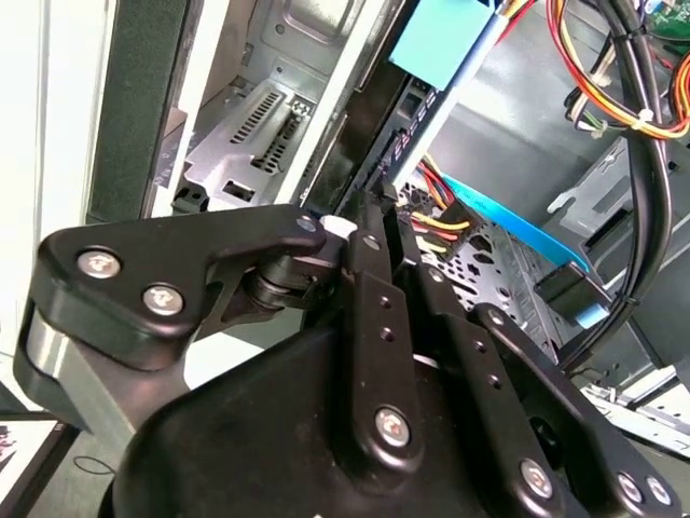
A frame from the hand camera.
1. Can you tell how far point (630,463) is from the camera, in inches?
3.4 in.
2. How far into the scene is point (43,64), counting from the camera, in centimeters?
30.2 cm.
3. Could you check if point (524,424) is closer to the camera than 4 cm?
No.
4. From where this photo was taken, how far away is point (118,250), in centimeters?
7.6 cm.
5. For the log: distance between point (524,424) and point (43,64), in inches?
14.7 in.
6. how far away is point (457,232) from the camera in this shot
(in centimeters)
17.4 cm.
